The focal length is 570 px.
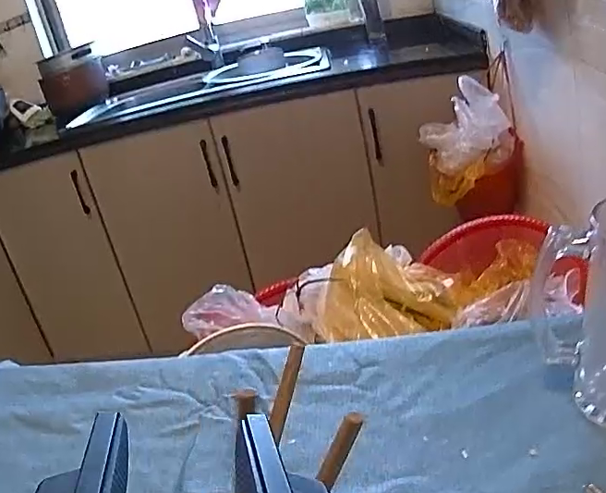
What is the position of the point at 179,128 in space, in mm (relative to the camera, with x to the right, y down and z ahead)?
(-299, -297, 1371)

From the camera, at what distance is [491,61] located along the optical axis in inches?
48.42

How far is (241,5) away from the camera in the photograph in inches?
71.91

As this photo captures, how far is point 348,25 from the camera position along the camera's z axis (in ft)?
5.733

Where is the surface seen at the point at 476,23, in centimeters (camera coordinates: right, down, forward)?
(45.0, -54.4, 129.1)

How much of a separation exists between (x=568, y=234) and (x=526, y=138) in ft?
2.701

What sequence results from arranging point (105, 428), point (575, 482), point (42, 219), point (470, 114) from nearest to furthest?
1. point (105, 428)
2. point (575, 482)
3. point (470, 114)
4. point (42, 219)

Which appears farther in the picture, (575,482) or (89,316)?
(89,316)

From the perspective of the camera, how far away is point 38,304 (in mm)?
1639

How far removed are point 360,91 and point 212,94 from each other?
36.4cm

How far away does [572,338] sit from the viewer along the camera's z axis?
1.502ft

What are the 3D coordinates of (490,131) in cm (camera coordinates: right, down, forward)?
(38.9, -23.1, 109.7)

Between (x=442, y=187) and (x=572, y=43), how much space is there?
1.597ft

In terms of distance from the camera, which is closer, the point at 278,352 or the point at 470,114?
the point at 278,352

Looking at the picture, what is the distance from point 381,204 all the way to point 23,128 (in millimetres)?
1209

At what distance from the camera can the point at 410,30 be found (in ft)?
5.457

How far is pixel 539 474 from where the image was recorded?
349mm

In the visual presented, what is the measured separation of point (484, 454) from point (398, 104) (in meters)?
1.070

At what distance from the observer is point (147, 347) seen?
5.555 feet

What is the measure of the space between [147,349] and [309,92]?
92.7 cm

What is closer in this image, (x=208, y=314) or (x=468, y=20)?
(x=208, y=314)

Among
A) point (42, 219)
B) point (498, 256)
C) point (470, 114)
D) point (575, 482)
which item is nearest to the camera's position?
point (575, 482)

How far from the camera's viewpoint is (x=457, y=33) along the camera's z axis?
144.9cm
